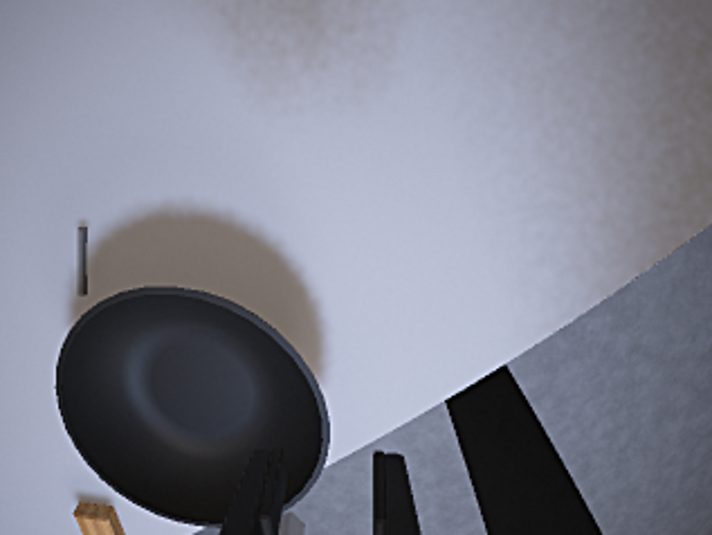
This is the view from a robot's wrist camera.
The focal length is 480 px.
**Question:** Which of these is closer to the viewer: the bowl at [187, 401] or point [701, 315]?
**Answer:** the bowl at [187, 401]

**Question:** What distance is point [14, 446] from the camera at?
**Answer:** 231mm

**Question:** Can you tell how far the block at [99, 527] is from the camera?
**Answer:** 232mm

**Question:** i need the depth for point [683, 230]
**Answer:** 199mm

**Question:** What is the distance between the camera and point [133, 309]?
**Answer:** 186mm

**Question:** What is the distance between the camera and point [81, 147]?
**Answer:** 184mm

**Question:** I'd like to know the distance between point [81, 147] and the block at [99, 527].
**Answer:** 217mm

